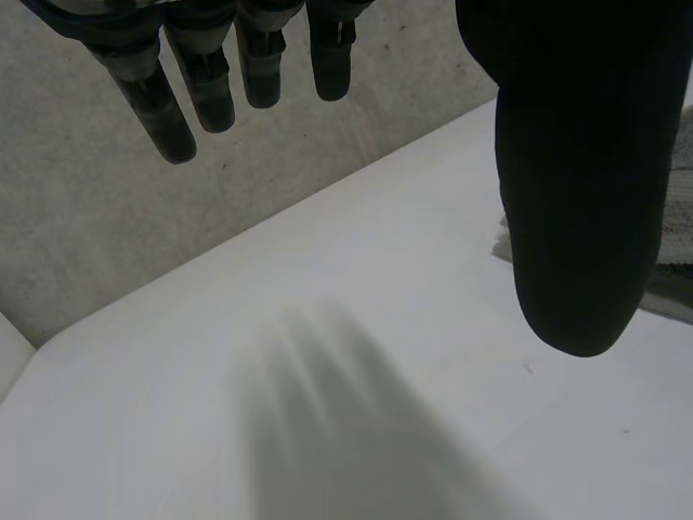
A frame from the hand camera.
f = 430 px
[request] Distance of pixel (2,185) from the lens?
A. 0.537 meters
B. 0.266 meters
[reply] A.
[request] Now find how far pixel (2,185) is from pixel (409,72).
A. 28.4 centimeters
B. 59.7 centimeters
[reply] B.
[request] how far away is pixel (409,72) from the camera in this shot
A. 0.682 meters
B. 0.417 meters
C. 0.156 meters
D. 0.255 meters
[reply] A.
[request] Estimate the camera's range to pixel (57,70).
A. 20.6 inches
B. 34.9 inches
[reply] A.
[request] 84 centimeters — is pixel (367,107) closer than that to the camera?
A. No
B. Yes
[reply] B.
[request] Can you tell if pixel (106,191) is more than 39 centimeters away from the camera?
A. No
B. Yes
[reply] B.
